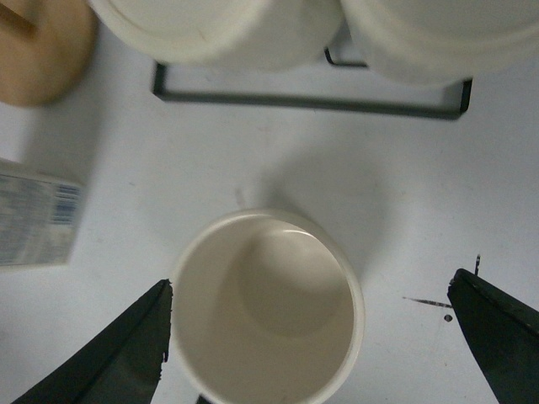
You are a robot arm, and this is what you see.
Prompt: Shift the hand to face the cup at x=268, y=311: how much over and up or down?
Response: 0.9 centimeters to the left and 10.9 centimeters down.

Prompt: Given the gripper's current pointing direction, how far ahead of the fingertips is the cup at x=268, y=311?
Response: About 8.8 centimeters.

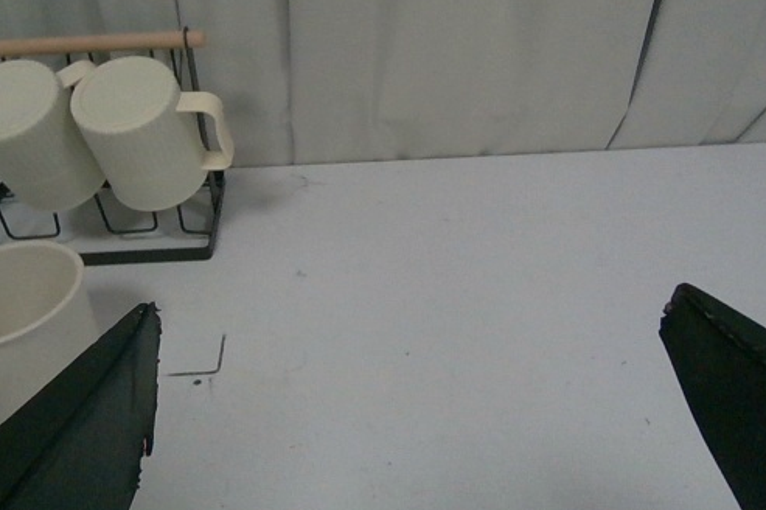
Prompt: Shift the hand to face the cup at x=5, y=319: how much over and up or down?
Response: 23.0 centimeters to the left and 22.4 centimeters down.

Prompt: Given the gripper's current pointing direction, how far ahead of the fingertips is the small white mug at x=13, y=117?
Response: About 29.9 centimeters.

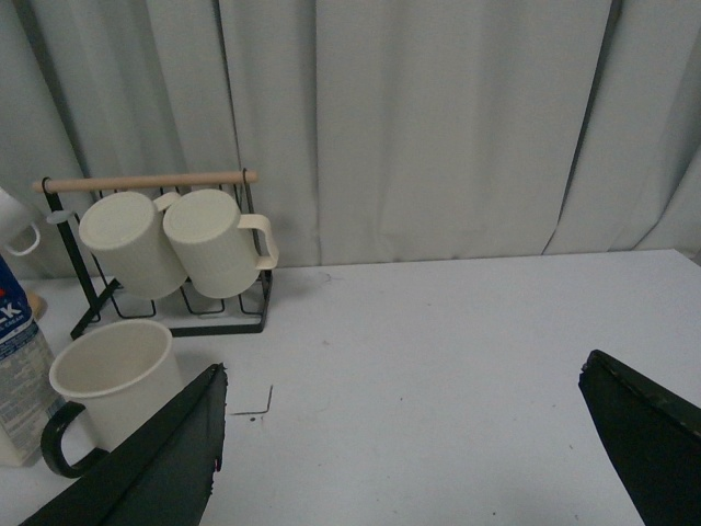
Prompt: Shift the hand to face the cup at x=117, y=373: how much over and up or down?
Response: 22.9 centimeters to the left and 22.1 centimeters down.

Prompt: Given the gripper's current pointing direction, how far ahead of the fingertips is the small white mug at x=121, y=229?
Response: About 30.1 centimeters.

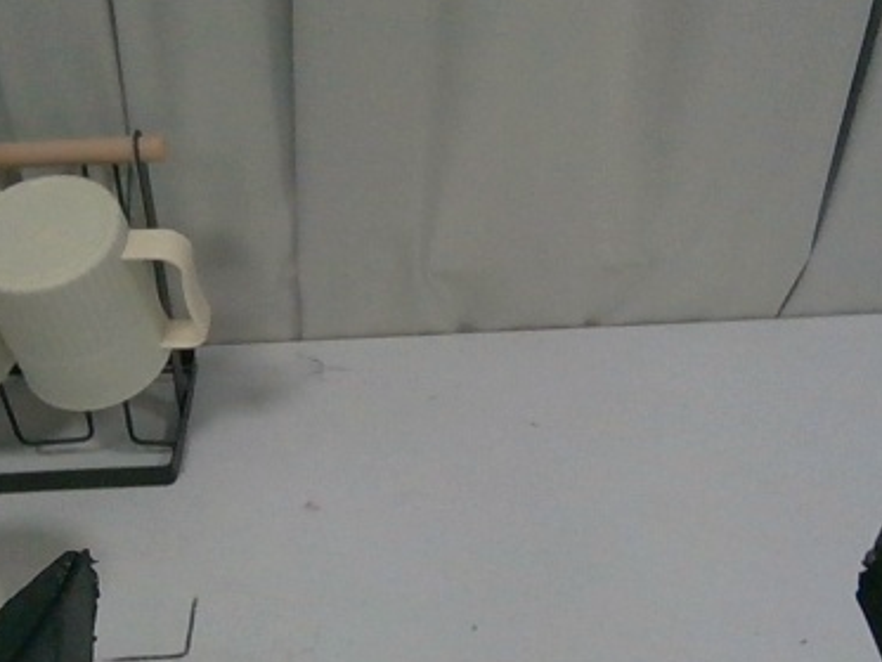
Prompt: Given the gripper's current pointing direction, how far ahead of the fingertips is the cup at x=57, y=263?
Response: About 30.3 centimeters.

